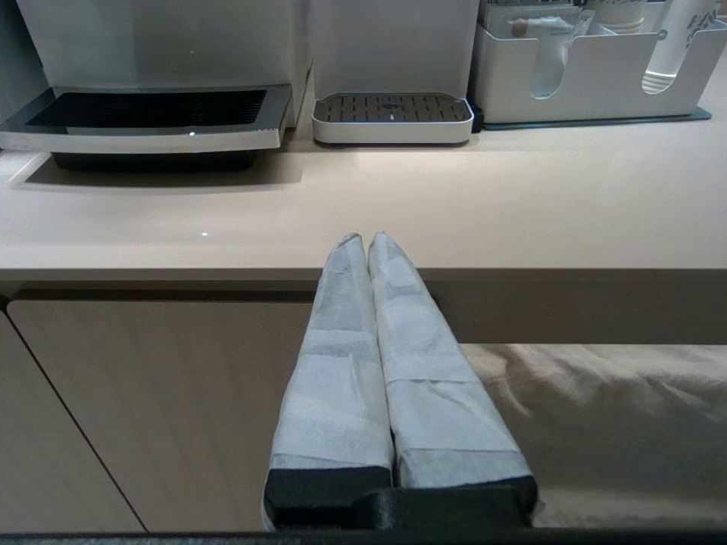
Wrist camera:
**Which one is more distant from the lens: point (611, 496) or point (580, 188)?
(A) point (580, 188)
(B) point (611, 496)**
B

**Which one is more distant from the lens: point (522, 270) or point (723, 24)?
(A) point (723, 24)
(B) point (522, 270)**
A

**Which one is more distant from the lens: point (658, 189) or point (573, 249)?
(A) point (658, 189)
(B) point (573, 249)**
A

**What depth does the camera see point (63, 382) at?
(A) 7.1 inches
(B) 20.0 inches
(C) 14.2 inches
(D) 10.1 inches**
B

**Calculate the distance from point (611, 496) to point (580, 188).
(A) 20.6 inches
(B) 14.0 inches**
A

**How far does point (573, 249) sit from point (723, 24)?
(A) 76.5 inches
(B) 15.3 inches
(C) 44.7 inches
(D) 26.1 inches**
B

